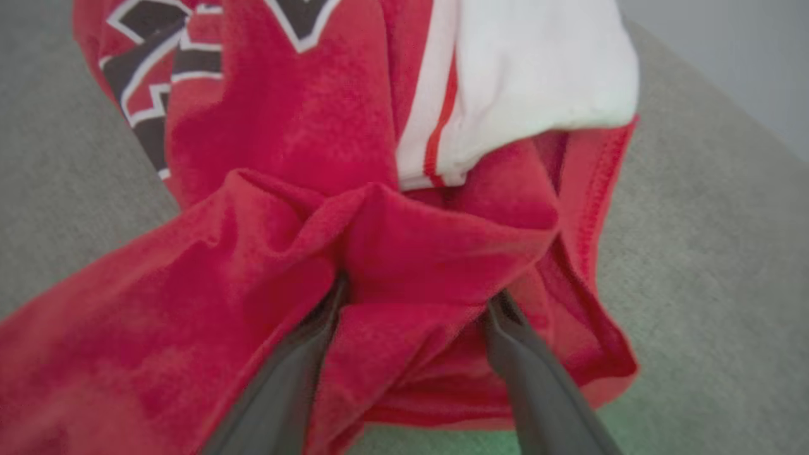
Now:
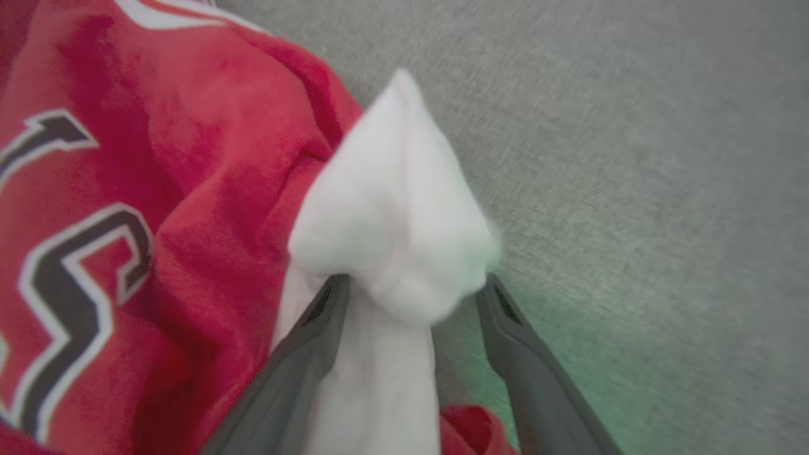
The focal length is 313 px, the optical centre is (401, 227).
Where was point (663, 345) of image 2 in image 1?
out of view
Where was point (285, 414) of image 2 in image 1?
on the gripper
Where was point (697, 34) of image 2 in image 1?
out of view
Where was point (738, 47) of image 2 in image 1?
out of view
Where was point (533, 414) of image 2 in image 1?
on the gripper
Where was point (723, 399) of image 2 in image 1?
out of view
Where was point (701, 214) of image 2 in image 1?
out of view
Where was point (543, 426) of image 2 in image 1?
on the gripper
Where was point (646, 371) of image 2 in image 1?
out of view
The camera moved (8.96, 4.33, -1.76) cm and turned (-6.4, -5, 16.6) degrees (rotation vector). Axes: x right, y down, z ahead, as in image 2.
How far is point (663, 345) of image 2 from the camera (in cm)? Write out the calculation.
Same point in image 1: out of view, so can't triangulate
Depth by eye ≈ 10.9 cm
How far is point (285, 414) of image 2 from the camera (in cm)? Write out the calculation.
Same point in image 1: it moves with the camera, so can't triangulate
Depth by eye ≈ 6.2 cm
